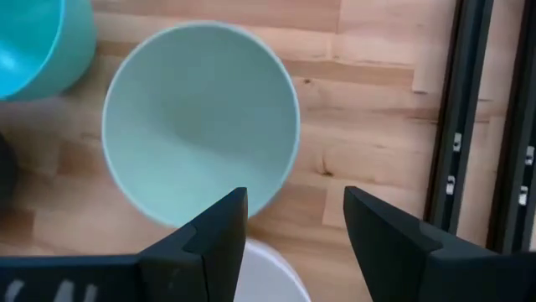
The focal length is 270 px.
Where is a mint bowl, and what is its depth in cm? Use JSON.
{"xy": [201, 126], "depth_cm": 27.1}
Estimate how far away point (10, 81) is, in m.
0.273
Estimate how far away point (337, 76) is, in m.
0.261
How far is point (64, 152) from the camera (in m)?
0.300
